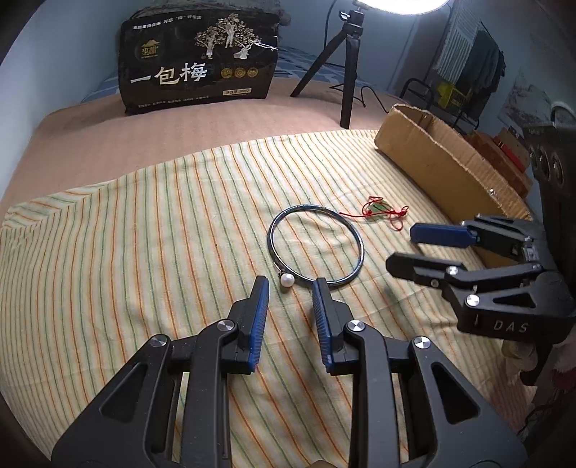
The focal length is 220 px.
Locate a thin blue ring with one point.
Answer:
(360, 248)

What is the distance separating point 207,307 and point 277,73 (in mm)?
590

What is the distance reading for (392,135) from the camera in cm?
23.3

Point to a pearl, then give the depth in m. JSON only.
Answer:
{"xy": [287, 280], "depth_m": 0.129}

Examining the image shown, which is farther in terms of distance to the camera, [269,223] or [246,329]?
[269,223]

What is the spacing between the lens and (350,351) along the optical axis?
68 millimetres

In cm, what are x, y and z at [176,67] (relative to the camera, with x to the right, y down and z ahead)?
(-15.2, -21.7, 21.5)

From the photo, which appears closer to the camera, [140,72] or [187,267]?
[187,267]

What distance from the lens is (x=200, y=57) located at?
22.1cm

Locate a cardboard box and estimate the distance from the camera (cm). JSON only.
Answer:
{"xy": [432, 161], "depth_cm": 19.8}

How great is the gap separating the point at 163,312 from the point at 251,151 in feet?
0.532

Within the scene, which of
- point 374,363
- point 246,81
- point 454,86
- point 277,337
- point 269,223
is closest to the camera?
point 374,363

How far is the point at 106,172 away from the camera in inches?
6.09

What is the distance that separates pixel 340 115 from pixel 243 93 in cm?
16.4

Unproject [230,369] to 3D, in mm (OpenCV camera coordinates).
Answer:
(-19, 48, 62)

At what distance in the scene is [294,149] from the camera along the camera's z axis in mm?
222

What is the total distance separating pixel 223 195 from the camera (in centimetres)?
16.3

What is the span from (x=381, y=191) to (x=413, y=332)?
0.139 metres

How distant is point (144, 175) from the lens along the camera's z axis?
0.513ft

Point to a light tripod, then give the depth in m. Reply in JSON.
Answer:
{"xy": [347, 71], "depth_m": 0.265}

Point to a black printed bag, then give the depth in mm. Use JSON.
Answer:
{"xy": [198, 68], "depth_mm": 231}

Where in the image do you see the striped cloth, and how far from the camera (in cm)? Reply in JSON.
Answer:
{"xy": [144, 233], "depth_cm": 12.7}

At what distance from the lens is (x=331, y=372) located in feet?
0.212
